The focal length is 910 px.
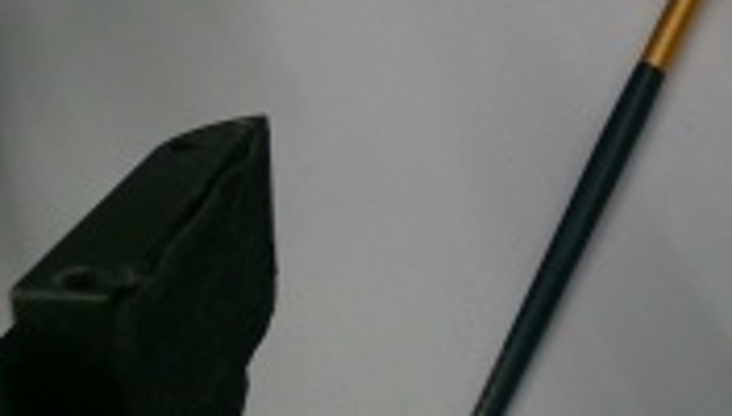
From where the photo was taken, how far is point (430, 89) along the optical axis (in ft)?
0.72

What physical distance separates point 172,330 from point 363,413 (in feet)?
0.43

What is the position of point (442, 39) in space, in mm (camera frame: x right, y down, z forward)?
(19, -42, 223)

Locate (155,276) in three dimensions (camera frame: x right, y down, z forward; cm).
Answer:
(-1.6, 0.5, 7.2)

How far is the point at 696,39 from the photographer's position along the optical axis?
205 millimetres

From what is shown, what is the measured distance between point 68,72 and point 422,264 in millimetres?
110

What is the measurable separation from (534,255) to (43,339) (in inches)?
5.71

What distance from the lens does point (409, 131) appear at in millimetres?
218

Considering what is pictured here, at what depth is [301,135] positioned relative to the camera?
225 mm

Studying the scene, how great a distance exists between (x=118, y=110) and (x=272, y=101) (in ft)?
0.13

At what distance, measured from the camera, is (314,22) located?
0.23 metres

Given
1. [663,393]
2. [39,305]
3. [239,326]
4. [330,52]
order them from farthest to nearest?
[330,52] → [663,393] → [239,326] → [39,305]

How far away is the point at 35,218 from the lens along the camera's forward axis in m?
0.24

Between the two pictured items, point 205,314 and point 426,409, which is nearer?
point 205,314

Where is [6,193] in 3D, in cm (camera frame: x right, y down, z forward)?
(-8.9, -0.4, 24.1)

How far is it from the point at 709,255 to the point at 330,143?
0.302 ft

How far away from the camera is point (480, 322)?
20.0 centimetres

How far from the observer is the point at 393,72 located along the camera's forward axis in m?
0.22

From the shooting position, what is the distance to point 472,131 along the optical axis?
0.21 m

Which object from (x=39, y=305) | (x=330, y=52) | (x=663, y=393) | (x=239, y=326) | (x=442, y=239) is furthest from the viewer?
(x=330, y=52)

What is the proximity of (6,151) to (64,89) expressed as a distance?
0.069 feet

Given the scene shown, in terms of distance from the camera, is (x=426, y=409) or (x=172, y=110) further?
(x=172, y=110)

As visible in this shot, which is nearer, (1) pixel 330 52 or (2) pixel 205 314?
(2) pixel 205 314
